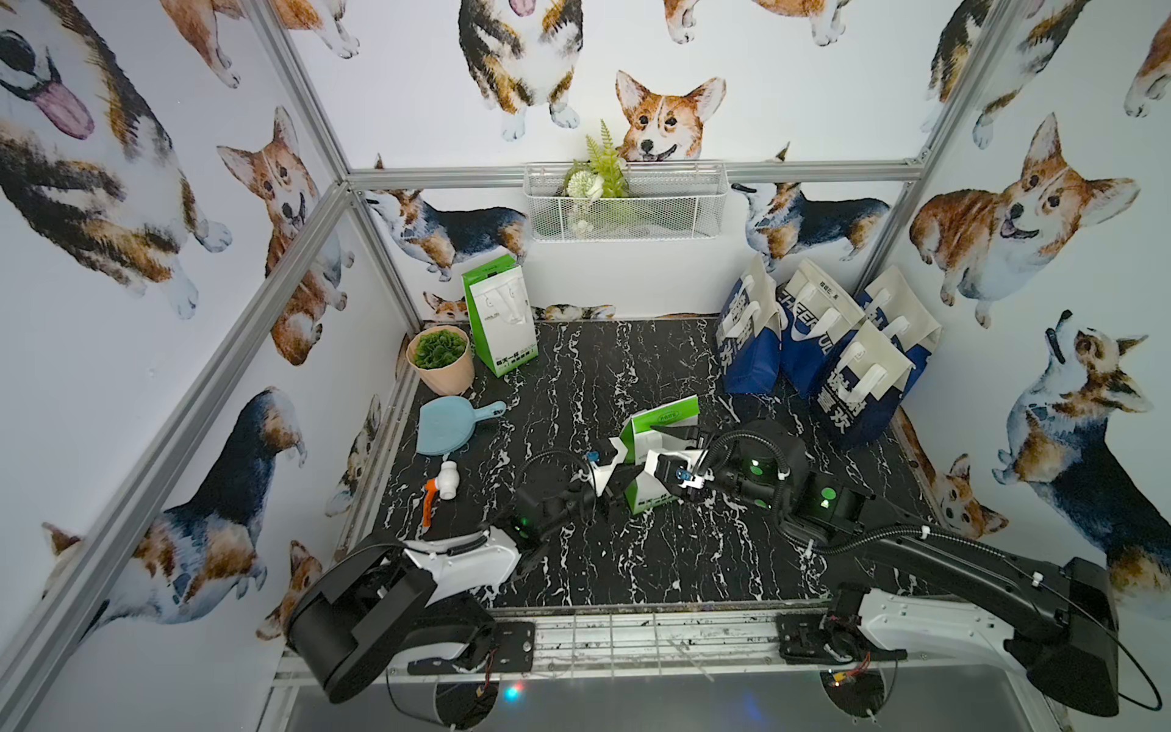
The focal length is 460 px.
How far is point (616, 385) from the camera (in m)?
1.106
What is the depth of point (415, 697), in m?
0.710
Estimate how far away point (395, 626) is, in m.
0.422
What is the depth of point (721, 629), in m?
0.773
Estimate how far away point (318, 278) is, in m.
0.863
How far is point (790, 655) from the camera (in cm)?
74.0
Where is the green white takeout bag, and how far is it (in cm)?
(498, 303), 97.0 cm
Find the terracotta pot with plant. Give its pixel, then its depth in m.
(441, 354), 1.036 m
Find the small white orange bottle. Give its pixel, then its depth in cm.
(447, 484), 91.0 cm
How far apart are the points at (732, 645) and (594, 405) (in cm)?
53.9
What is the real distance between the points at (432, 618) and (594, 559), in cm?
34.5
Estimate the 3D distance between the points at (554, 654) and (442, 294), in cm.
86.1
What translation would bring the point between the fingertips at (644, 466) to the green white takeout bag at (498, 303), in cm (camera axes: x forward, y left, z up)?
18.3, 29.9, 30.5
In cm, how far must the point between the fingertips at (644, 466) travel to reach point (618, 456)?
11.9
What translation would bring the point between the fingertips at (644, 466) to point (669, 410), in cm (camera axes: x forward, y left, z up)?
-4.8, -3.7, 10.2
